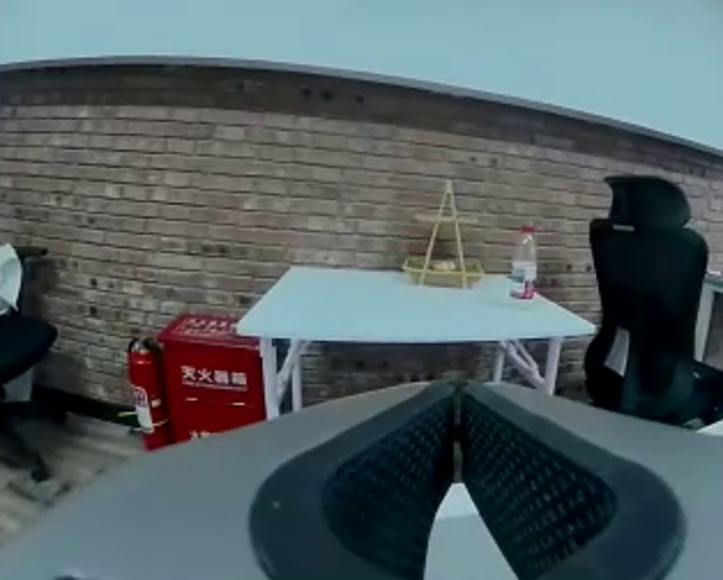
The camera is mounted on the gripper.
Input: how far away is pixel (514, 240) from the camera in this shot
Output: The camera's distance to pixel (514, 240) comes out to 1.255 m.
Input: Find a desk and give the pixel.
Output: (378, 300)
